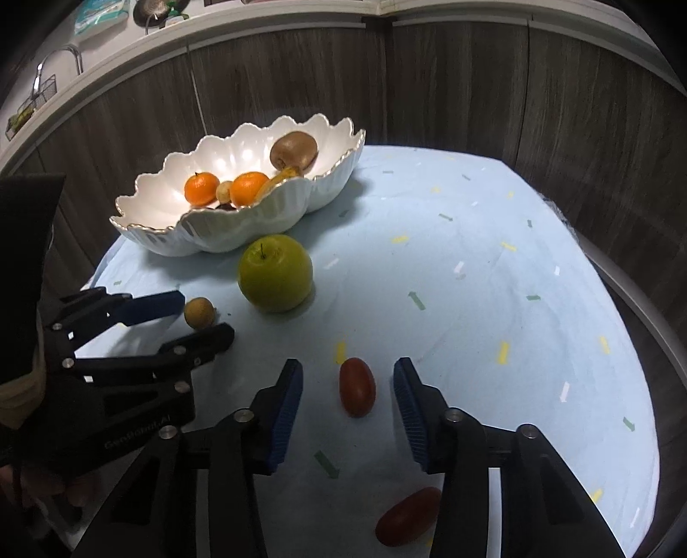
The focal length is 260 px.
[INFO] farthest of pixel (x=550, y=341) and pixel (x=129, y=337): Pixel (x=129, y=337)
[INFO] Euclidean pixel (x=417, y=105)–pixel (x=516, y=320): 54.1 cm
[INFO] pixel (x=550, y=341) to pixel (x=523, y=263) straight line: 7.6 cm
